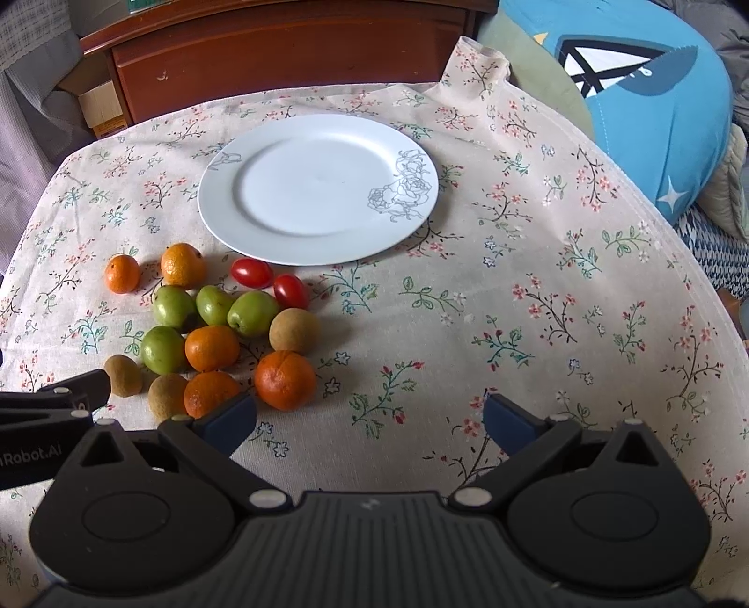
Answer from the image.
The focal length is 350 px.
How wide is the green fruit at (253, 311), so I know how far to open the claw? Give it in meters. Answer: 0.025 m
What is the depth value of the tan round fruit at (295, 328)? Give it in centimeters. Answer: 19.0 cm
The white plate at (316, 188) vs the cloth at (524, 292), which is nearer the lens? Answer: The cloth
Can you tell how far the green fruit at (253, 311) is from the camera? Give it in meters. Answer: 0.193 m
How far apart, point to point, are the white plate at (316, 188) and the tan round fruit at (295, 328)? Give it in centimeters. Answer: 14.3 cm
